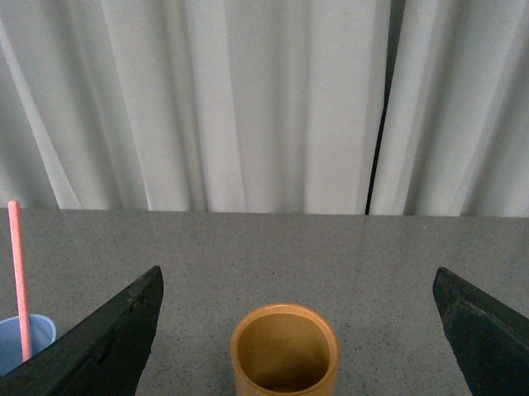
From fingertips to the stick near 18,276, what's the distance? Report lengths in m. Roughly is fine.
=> 0.30 m
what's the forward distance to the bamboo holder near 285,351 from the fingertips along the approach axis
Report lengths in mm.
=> 117 mm
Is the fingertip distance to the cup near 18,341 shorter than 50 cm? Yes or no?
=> yes
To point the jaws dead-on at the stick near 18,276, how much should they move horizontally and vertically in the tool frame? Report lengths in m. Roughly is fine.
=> left by 0.23 m, down by 0.13 m
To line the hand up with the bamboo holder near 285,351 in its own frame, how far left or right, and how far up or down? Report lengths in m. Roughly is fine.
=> right by 0.01 m, down by 0.20 m
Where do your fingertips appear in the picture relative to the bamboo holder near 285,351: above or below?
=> above
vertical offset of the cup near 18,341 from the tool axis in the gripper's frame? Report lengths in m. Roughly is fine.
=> down by 0.20 m
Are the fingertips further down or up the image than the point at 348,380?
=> up
